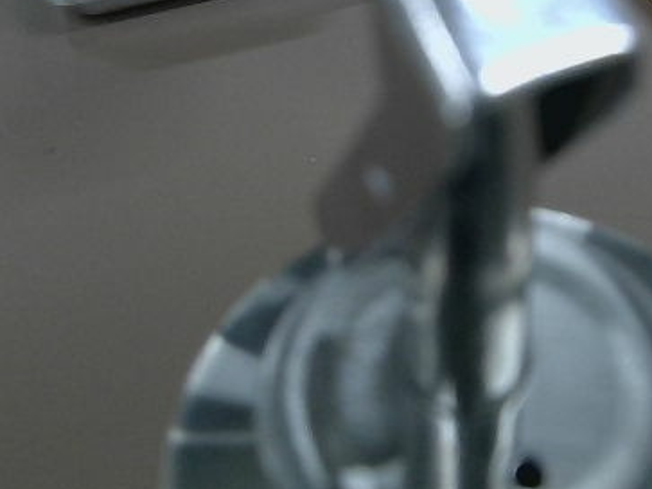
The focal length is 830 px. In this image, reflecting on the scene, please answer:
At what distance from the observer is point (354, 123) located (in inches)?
13.43

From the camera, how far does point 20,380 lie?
0.276 meters

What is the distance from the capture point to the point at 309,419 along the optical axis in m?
0.148

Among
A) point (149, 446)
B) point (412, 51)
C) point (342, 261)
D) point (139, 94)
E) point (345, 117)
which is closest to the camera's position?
point (412, 51)

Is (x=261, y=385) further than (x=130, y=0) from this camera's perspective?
No

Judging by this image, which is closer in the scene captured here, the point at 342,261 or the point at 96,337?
the point at 342,261

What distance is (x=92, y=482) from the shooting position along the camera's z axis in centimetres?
24.9

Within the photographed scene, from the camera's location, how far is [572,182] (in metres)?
0.304

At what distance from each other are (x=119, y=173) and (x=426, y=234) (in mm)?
243

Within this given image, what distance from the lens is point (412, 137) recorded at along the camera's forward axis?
10.1cm

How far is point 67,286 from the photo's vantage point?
0.299 meters

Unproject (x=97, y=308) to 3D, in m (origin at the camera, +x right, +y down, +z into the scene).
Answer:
(-0.077, 0.022, 0.292)

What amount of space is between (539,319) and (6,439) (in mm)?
181

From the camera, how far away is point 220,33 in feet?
1.281

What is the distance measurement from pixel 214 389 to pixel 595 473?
80 millimetres

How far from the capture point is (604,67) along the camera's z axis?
0.289 ft

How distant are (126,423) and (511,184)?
0.189 metres

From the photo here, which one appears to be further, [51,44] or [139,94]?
[51,44]

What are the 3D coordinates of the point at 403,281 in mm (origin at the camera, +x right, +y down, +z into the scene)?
(13, 6, 136)

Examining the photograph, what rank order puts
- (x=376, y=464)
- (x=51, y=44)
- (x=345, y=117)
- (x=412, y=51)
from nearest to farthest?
(x=412, y=51)
(x=376, y=464)
(x=345, y=117)
(x=51, y=44)

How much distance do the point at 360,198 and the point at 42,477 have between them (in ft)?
0.513

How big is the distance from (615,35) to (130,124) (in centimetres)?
29.1

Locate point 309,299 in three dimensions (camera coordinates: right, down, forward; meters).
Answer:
(-0.003, 0.011, 0.162)
